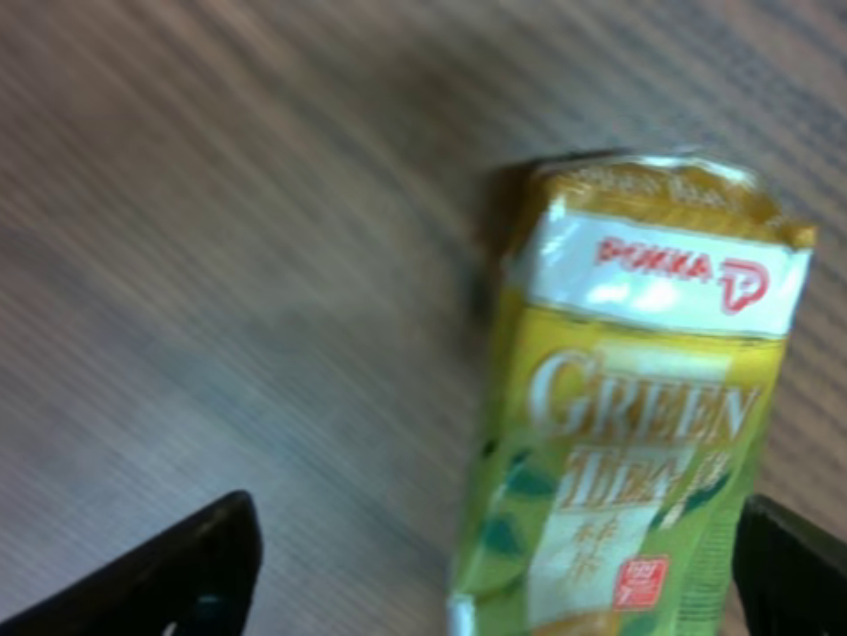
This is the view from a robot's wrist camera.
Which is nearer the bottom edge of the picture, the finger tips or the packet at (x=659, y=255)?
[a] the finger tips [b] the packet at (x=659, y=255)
a
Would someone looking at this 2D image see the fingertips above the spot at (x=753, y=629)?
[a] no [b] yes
b
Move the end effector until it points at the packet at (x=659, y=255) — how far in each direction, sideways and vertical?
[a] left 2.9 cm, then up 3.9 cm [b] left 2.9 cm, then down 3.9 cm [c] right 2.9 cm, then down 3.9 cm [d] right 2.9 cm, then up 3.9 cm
d
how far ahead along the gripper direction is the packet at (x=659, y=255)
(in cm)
2.4 cm
